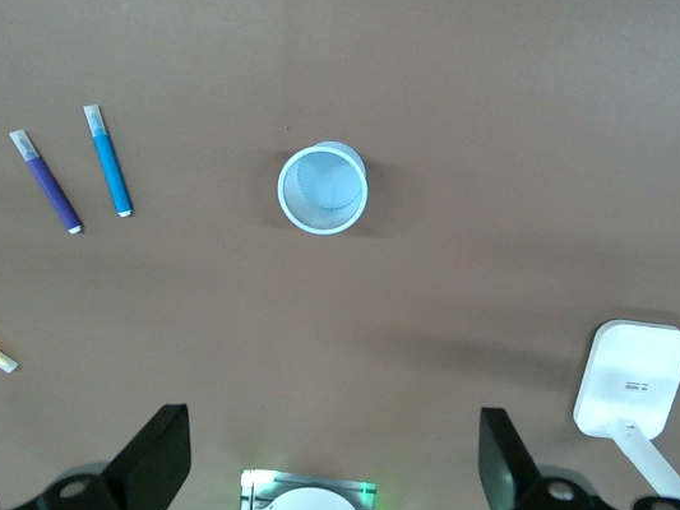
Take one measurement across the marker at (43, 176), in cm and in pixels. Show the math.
True size ≈ 13.1 cm
Edge pixels: (17, 132), (77, 231)
Size in pixels = sqrt((77 - 17)^2 + (231 - 132)^2) = 116 px
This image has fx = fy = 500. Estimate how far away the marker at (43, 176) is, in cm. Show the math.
Depth = focal length * true size / size in pixels = 500 * 13.1 / 116 = 56.5 cm
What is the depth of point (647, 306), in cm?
62.7
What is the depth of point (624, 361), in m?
0.634
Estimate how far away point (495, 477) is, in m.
0.128
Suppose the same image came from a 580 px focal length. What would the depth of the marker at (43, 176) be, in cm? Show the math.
Depth = focal length * true size / size in pixels = 580 * 13.1 / 116 = 65.5 cm
